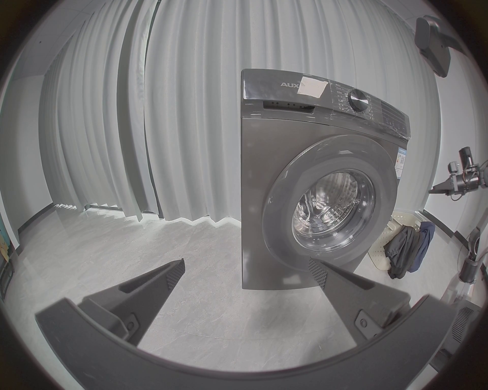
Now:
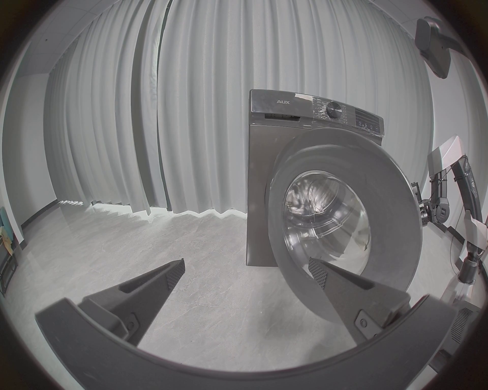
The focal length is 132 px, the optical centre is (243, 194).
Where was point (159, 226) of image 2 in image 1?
[149, 236]
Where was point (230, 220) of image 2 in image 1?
[226, 229]
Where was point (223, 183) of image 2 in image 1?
[218, 189]
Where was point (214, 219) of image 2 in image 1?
[208, 228]
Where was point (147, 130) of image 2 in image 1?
[135, 130]
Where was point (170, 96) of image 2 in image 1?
[159, 92]
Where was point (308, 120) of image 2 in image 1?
[325, 112]
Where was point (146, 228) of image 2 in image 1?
[135, 238]
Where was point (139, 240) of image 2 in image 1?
[128, 251]
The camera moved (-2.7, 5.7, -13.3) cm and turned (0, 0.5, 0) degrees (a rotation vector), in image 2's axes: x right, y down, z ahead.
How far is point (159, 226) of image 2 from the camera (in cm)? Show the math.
Match in image 1: (149, 236)
Lens distortion: too large to triangulate
Depth ≈ 102.6 cm
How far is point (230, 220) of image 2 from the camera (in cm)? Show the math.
Match in image 1: (226, 229)
Lens distortion: small
Corrected for the turn = (226, 229) rotated by (0, -0.5, 0) degrees = (225, 229)
Parallax in y = 229 − 220 = 9 px, too small to triangulate
Depth ≈ 116.7 cm
